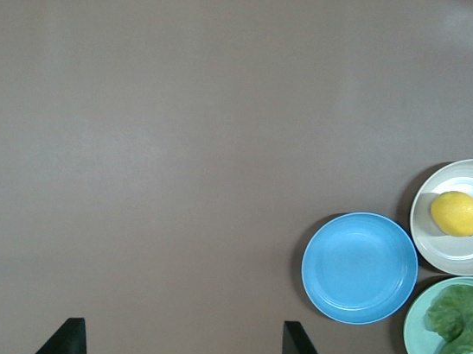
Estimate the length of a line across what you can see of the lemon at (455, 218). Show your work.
Actual size ≈ 7.2 cm
Edges: (455, 191), (455, 236)
Size in pixels = 236 − 191 = 45 px
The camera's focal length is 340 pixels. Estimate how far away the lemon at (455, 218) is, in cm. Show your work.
Depth = focal length × actual size / size in pixels = 340 × 7.2 / 45 = 54.4 cm
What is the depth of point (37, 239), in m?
0.618
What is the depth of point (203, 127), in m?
0.590
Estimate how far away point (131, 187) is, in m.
0.603
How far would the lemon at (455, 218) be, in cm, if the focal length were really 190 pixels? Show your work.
Depth = focal length × actual size / size in pixels = 190 × 7.2 / 45 = 30.4 cm
